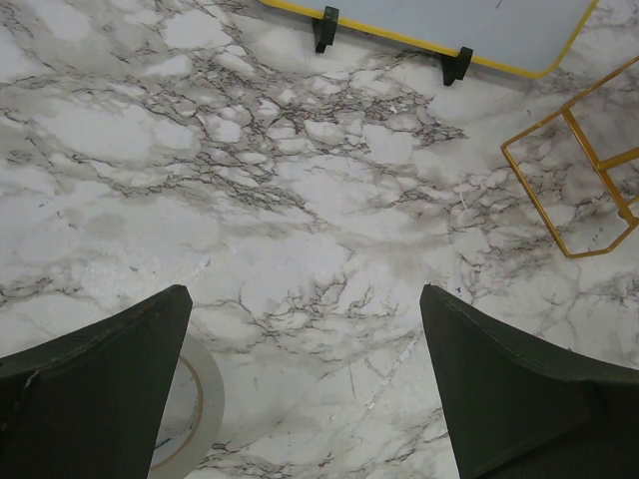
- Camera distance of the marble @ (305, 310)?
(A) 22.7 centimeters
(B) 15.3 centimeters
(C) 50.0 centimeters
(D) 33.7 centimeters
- D
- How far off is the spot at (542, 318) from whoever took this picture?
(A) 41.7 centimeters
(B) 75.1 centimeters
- A
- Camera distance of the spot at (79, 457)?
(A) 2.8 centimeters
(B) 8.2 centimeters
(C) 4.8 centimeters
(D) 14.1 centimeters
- B
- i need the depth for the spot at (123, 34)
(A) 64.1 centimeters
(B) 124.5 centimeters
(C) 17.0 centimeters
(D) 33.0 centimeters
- D
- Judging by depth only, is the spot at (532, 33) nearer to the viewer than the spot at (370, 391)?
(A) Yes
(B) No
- B
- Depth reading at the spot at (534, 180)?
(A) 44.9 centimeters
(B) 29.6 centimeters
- A
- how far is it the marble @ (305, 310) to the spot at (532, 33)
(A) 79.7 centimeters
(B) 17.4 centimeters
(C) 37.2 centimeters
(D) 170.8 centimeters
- C
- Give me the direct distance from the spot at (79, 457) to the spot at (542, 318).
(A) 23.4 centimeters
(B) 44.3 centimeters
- B
